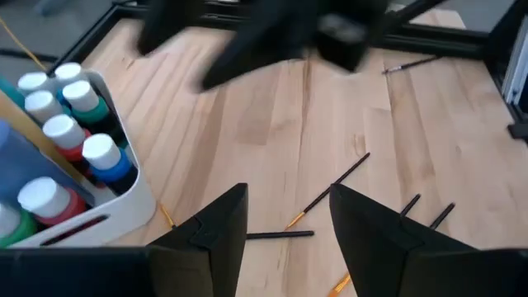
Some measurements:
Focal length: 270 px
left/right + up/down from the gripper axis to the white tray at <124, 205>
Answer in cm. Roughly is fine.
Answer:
14cm to the left, 8cm down.
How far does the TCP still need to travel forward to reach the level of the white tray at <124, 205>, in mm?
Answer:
121mm.
